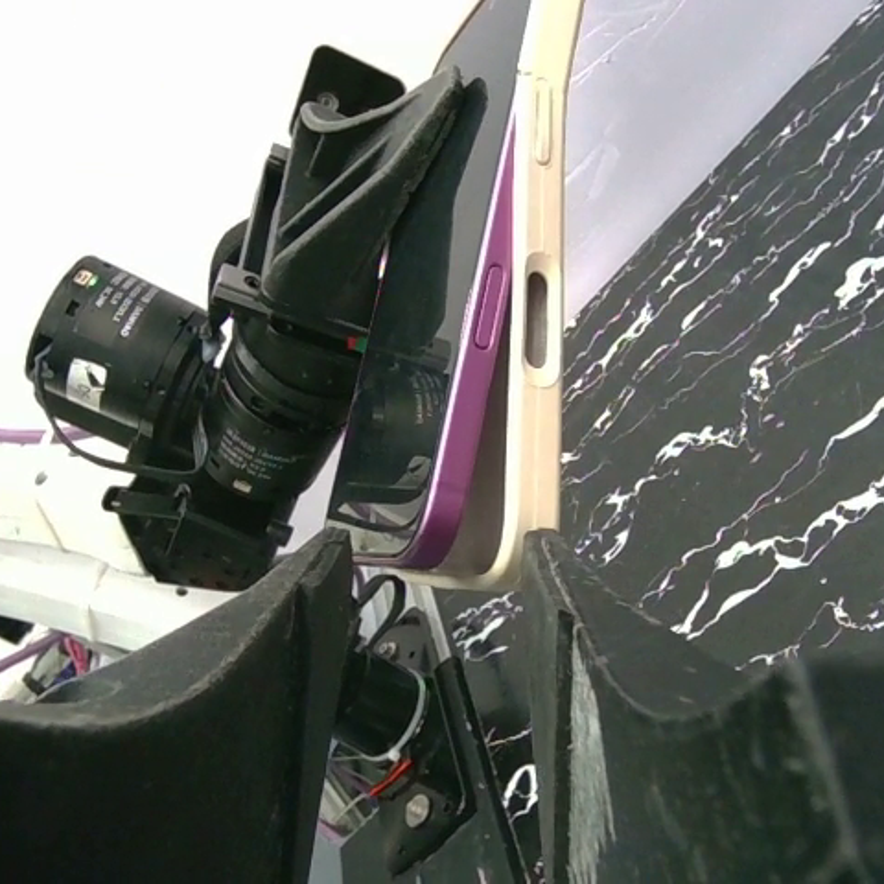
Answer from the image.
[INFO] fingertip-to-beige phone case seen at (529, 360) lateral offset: right: 0.019 meters
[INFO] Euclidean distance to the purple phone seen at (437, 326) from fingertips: 0.050 meters
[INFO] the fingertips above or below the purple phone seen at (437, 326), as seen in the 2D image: below
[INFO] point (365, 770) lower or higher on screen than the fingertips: lower
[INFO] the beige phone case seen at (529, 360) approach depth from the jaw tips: 0.031 meters
